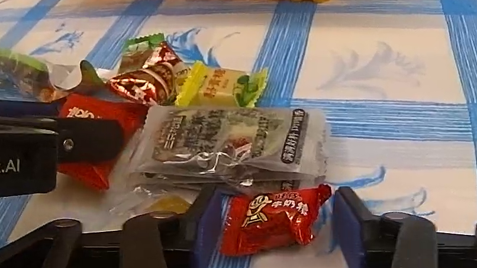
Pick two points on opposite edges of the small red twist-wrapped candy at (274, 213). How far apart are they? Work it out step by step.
Actual size ≈ 2.2 cm
Edges: (271, 192), (279, 249)
Size in the image = sqrt((279 - 271)^2 + (249 - 192)^2) = 58 px
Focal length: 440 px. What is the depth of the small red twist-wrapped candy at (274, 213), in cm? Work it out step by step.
Distance from the camera = focal length * actual size / size in the image = 440 * 2.2 / 58 = 16.7 cm
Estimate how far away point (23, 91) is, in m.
0.253
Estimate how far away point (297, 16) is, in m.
0.288
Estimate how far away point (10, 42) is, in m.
0.319
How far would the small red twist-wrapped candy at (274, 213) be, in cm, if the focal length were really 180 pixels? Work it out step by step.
Distance from the camera = focal length * actual size / size in the image = 180 * 2.2 / 58 = 6.8 cm
